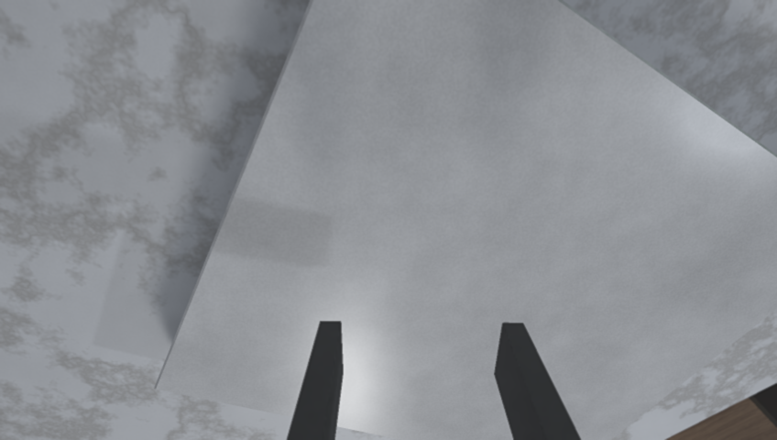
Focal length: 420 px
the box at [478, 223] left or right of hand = right
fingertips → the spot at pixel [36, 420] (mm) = 208
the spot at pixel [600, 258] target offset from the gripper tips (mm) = right 71, up 2, forward 46
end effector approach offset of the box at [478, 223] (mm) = 38
